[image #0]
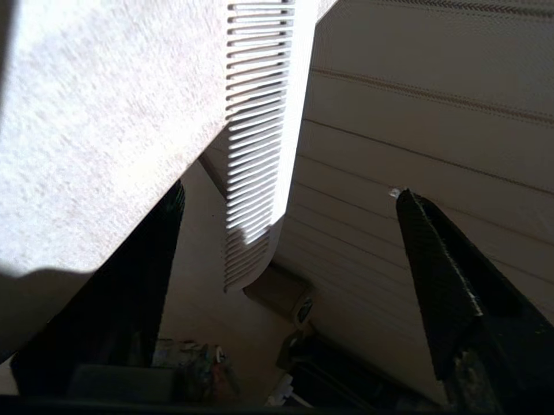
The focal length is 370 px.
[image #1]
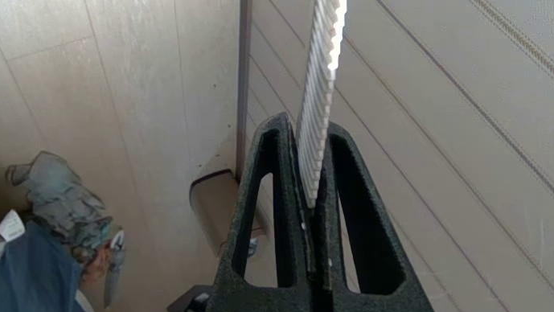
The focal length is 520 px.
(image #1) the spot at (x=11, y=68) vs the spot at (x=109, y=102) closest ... spot at (x=11, y=68)
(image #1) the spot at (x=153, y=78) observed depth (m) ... 1.324
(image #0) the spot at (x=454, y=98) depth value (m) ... 0.444
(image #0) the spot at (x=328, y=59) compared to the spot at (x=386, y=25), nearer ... spot at (x=386, y=25)
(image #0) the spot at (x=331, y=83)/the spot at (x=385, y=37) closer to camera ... spot at (x=385, y=37)
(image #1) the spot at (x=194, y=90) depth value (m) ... 1.427
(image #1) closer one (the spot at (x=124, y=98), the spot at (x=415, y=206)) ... spot at (x=415, y=206)
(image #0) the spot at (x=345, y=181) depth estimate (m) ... 0.722
